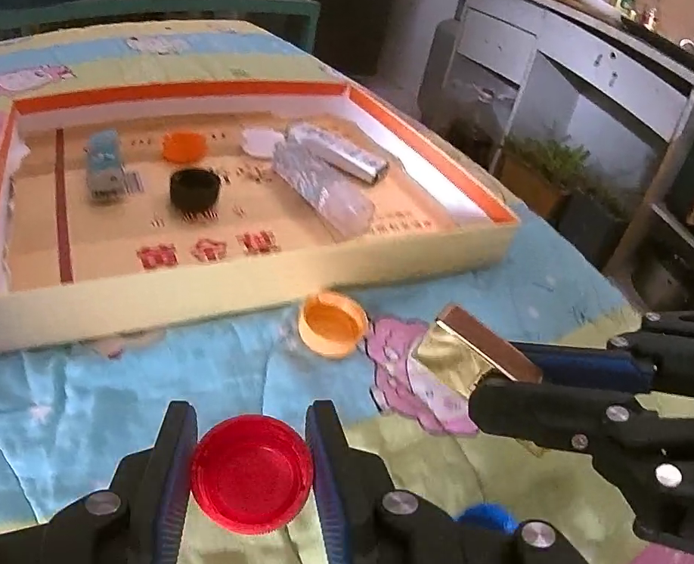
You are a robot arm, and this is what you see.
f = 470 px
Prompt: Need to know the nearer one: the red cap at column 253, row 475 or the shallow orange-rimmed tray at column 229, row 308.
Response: The red cap, I think.

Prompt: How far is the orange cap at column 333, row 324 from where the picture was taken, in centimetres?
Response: Somewhere near 21.5 cm.

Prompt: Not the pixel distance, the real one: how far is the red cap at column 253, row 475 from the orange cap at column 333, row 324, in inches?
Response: 4.5 in or so.

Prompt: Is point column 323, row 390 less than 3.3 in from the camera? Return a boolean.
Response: False

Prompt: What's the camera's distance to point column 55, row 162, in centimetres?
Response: 25.8 cm from the camera.

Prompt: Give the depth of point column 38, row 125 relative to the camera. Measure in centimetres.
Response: Looks like 28.7 cm.

